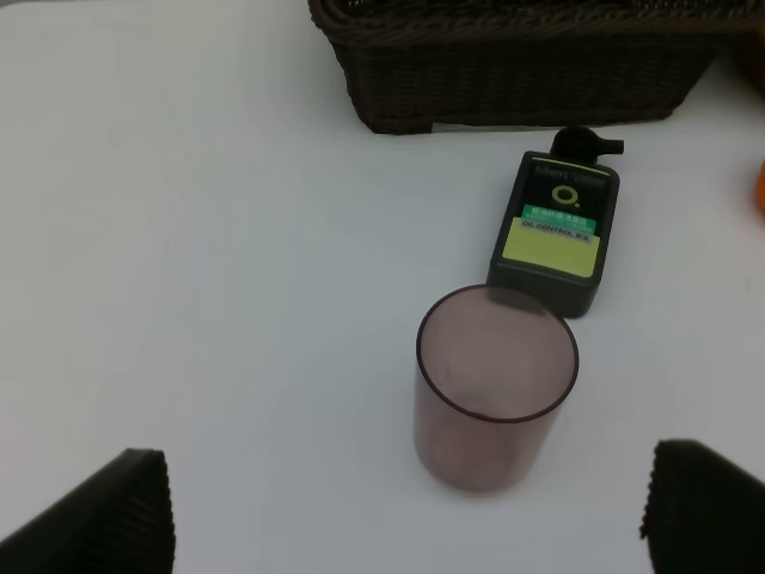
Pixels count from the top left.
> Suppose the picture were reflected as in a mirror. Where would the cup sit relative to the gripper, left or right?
left
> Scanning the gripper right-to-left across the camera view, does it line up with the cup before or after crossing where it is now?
before
